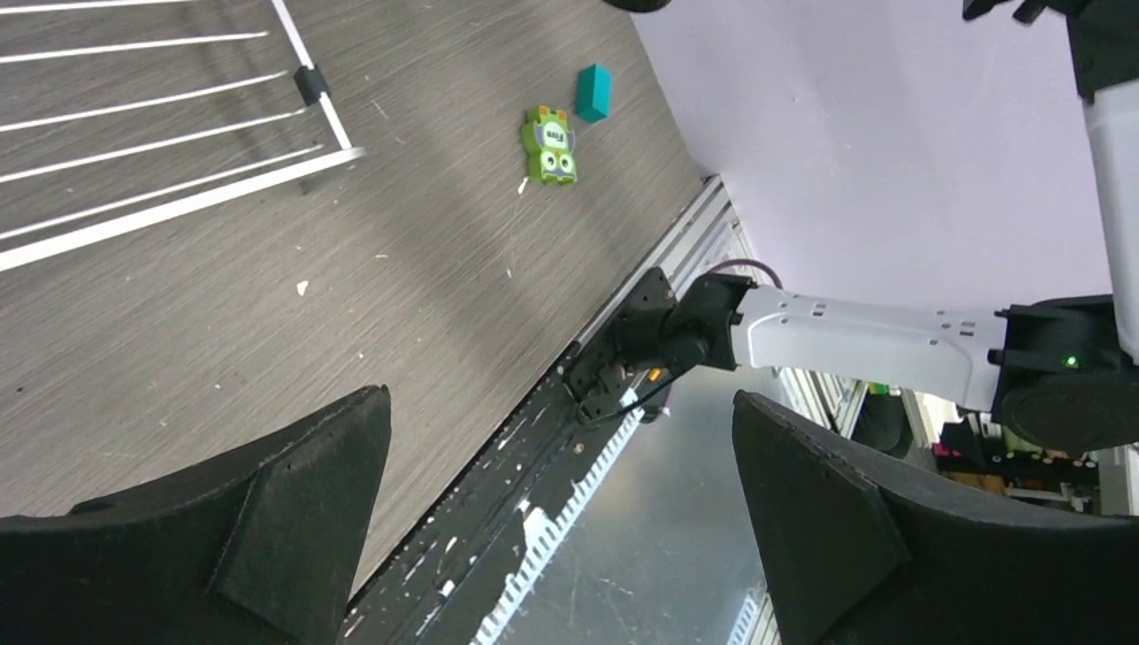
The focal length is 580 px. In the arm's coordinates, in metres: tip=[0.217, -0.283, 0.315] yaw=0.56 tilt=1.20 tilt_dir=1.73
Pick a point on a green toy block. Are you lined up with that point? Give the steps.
Green toy block: at (547, 133)
Where the gripper would land if it went straight down: (225, 407)
Error right in the picture: about 0.244 m
Error up in the picture: about 0.260 m
Picture right, in the arm's axes = (cos(yaw), sin(yaw)) = (cos(0.56), sin(0.56)) = (0.847, 0.531)
Picture up, in the arm's axes = (-sin(yaw), cos(yaw)) = (-0.531, 0.847)
Move = error right * picture right + error up * picture up = 0.244 * (0.847, 0.531) + 0.260 * (-0.531, 0.847) = (0.069, 0.350) m
New position = tip + move = (0.217, -0.283) + (0.069, 0.350) = (0.286, 0.067) m
Distance to move = sqrt(0.069^2 + 0.350^2) = 0.357 m
Lined up (within 0.02 m)? 0.357 >= 0.02, so no
